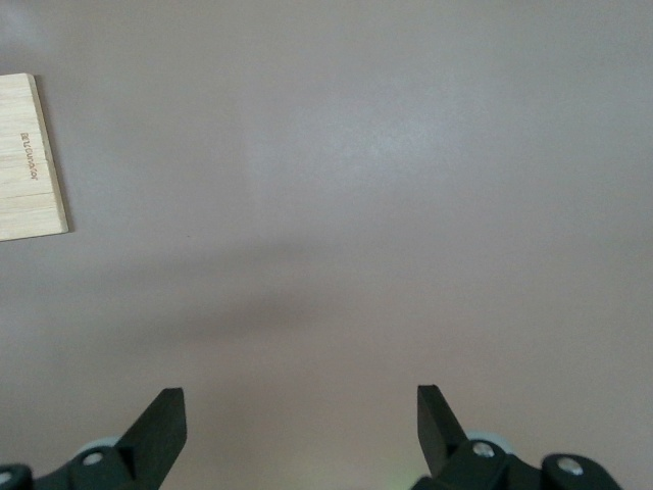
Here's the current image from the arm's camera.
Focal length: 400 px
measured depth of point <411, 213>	25 inches.
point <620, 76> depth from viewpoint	24 inches.
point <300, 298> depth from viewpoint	26 inches.
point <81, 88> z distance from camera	23 inches.
